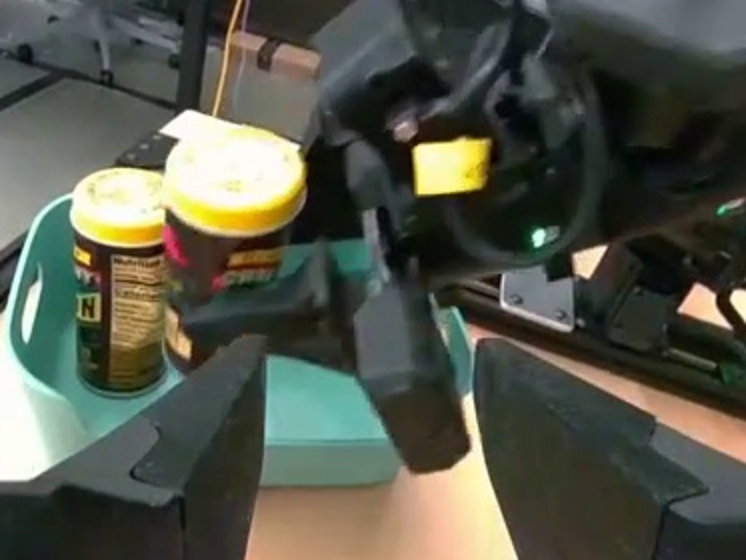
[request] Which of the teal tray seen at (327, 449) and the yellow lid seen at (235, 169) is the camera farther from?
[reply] the teal tray
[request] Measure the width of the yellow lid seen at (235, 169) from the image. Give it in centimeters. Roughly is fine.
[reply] Best guess: 5 centimeters.
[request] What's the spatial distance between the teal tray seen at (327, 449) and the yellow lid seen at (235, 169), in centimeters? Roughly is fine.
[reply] ~13 centimeters
